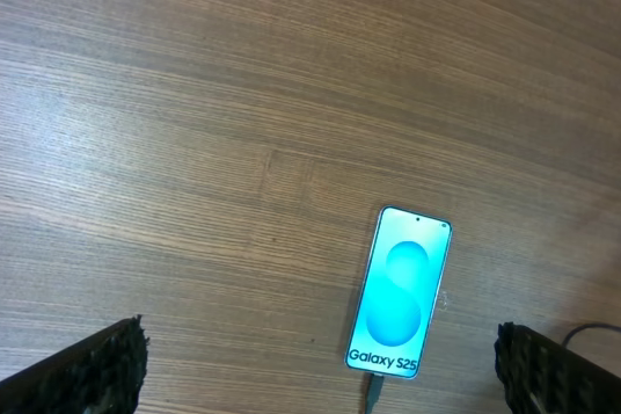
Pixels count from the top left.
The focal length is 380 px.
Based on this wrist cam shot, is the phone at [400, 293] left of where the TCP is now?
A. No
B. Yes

A. No

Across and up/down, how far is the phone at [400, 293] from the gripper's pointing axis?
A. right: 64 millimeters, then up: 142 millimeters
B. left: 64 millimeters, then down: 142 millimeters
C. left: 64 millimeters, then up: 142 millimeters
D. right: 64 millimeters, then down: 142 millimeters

D. right: 64 millimeters, then down: 142 millimeters

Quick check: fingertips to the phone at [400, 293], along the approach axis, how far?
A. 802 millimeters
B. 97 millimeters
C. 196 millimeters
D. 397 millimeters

C. 196 millimeters

